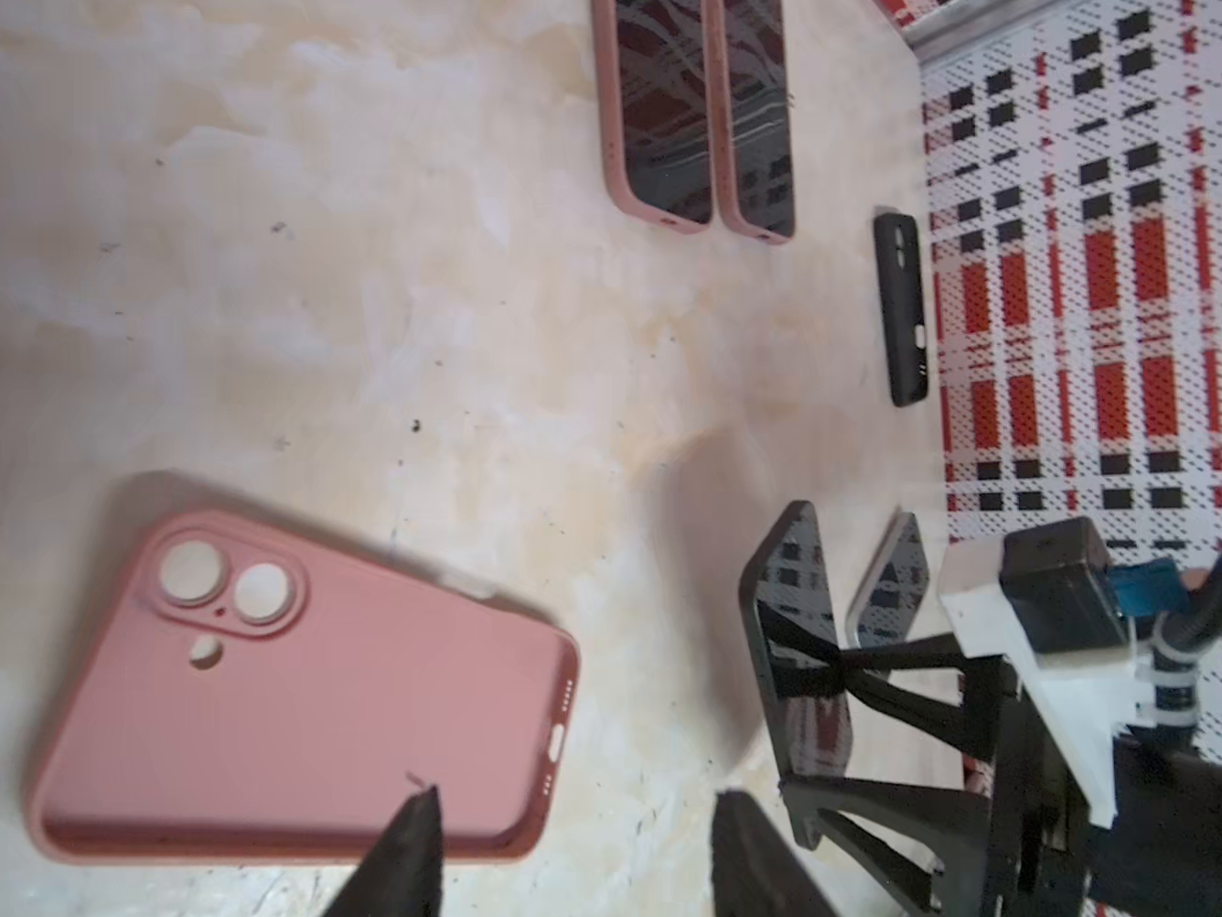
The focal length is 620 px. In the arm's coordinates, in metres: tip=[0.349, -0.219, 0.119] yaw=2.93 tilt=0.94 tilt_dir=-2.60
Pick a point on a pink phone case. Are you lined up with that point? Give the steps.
Pink phone case: pixel (397, 687)
Where the gripper would land if lowered vertically: (291, 714)
Offset right in the image ≈ 0.031 m
Offset up in the image ≈ 0.003 m
Image right, in the arm's axes = (cos(yaw), sin(yaw)) = (cos(2.93), sin(2.93)) = (-0.978, 0.210)
Image up, in the arm's axes = (-sin(yaw), cos(yaw)) = (-0.210, -0.978)
Move = offset right × image right + offset up × image up = 0.031 × (-0.978, 0.210) + 0.003 × (-0.210, -0.978) = (-0.031, 0.004) m
New position = tip + move = (0.349, -0.219) + (-0.031, 0.004) = (0.318, -0.215) m
Length of the move = √((-0.031)² + 0.004²) = 0.031 m
Lined up (within 0.02 m)? 0.031 ≥ 0.02, so no
